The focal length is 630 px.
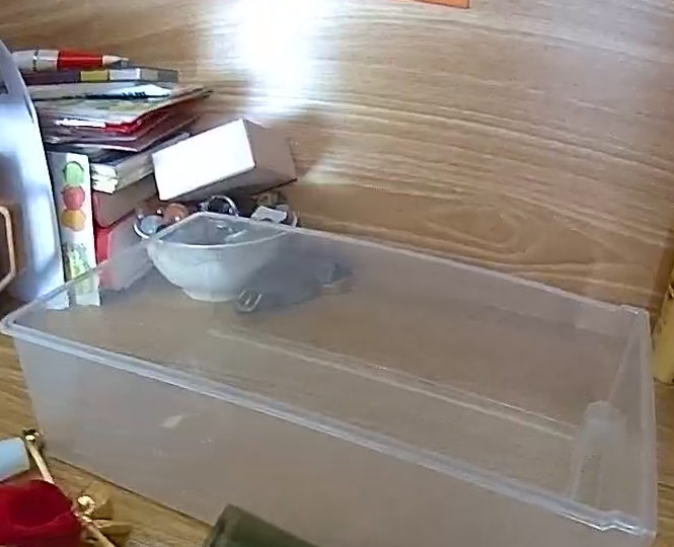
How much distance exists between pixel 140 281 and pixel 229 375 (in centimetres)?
8.7

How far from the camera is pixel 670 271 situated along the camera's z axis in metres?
0.404

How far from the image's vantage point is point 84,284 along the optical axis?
0.940 ft

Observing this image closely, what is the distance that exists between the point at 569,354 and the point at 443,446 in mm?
83

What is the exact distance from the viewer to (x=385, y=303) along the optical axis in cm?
34.4

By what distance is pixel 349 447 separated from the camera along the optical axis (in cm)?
18.8

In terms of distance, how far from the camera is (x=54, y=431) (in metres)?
0.258

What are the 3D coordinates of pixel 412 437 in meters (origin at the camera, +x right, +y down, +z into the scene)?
(0.038, 0.081, 0.304)

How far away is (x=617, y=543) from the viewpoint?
0.155 meters

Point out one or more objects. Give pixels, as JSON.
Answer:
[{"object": "empty clear plastic box", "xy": [335, 467]}]

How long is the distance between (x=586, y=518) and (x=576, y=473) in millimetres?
140

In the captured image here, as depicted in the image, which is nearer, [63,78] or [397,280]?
[397,280]

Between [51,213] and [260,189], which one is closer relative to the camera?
[51,213]

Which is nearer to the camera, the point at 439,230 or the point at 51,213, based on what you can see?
the point at 51,213

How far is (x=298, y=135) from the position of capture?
1.481ft

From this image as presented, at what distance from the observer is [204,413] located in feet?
0.682

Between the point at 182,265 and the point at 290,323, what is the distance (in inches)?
3.18

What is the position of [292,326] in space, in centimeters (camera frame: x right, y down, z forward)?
(-2.7, 3.2, 37.8)
